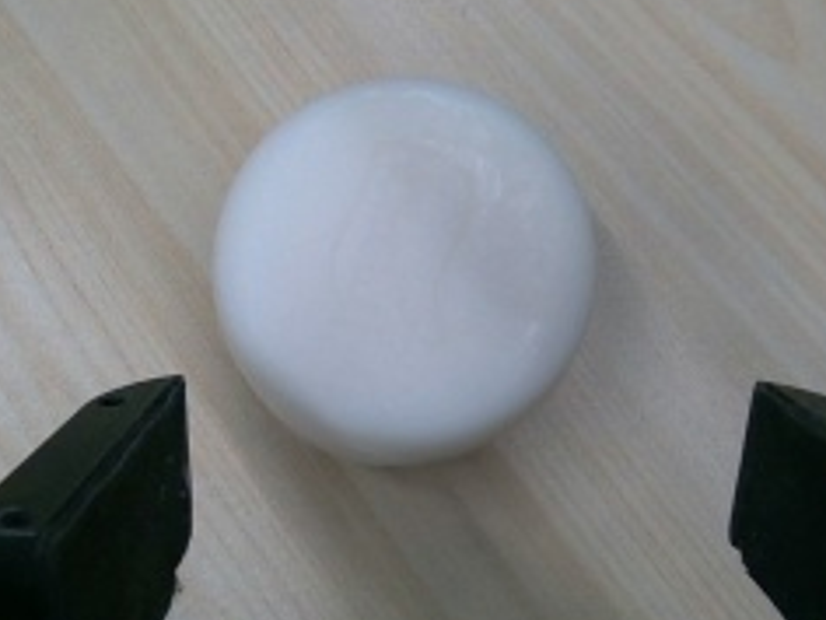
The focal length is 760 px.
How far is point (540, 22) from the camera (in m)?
0.166
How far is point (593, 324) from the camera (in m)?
0.159
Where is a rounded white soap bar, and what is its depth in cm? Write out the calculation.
Location: (407, 243)
Edges: (266, 403), (536, 133)
Size in pixels = sqrt((536 - 266)^2 + (403 - 133)^2) = 382 px
Actual size: about 6.4 cm
Distance from the camera = focal length * actual size / size in pixels = 760 * 6.4 / 382 = 12.7 cm
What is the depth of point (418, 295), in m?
0.122
